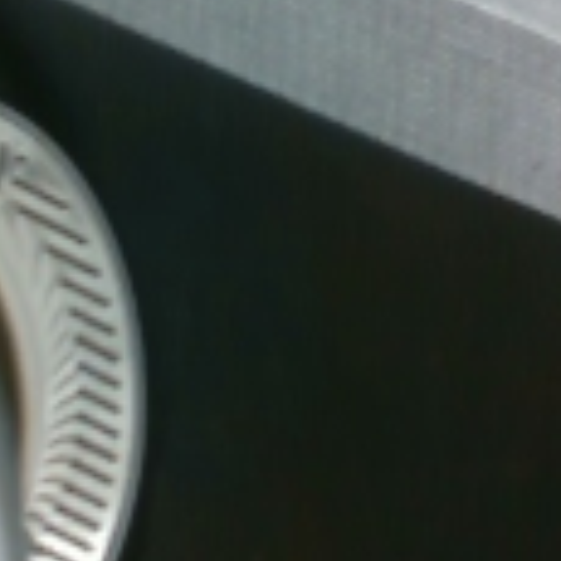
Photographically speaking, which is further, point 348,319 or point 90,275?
point 348,319

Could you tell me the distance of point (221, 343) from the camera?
0.450 meters

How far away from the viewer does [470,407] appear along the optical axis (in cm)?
45.9

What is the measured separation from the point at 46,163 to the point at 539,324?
0.189m

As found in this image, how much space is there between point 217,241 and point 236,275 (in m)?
0.011

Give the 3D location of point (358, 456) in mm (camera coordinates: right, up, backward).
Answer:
(29, -44, -456)

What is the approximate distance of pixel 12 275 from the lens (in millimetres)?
358

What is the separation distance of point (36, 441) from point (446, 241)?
0.594ft

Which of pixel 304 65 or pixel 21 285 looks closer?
pixel 21 285

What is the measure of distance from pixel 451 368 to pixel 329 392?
4.7 centimetres

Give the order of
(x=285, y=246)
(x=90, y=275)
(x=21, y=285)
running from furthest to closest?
(x=285, y=246), (x=90, y=275), (x=21, y=285)

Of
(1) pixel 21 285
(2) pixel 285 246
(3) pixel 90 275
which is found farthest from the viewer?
(2) pixel 285 246

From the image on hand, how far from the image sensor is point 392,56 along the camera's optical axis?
45.5cm

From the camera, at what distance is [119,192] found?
17.55 inches

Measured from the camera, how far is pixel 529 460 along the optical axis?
461 mm

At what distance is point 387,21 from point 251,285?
8.4 cm

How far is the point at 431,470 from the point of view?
458 millimetres

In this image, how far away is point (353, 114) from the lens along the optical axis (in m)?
0.454

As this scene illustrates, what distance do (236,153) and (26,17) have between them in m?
0.085

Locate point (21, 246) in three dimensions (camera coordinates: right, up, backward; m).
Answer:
(-0.088, 0.008, -0.403)

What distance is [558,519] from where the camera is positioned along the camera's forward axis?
0.462 metres

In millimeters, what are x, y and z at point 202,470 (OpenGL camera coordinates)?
(-29, -48, -450)

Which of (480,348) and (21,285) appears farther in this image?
(480,348)
